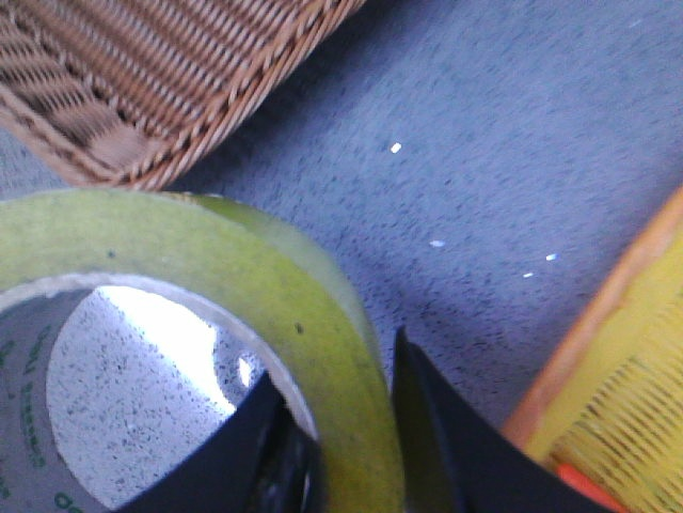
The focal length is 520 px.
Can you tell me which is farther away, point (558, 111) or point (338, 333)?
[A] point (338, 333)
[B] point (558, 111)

B

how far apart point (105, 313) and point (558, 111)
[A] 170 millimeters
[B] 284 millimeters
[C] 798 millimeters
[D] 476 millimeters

B

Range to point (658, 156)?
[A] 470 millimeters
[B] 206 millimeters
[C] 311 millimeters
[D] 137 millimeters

C

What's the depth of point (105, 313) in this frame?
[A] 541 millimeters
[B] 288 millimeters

B

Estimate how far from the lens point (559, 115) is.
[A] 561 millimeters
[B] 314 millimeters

B

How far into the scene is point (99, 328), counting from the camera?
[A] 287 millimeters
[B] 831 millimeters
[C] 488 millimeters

A

